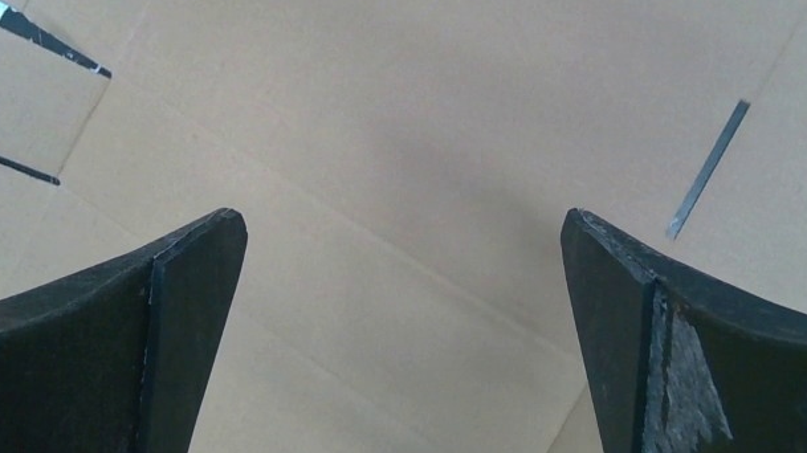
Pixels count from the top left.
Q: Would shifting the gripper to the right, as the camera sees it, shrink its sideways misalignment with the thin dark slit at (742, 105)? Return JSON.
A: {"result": "yes"}
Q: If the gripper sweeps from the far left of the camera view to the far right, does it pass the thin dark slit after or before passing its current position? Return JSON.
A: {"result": "after"}
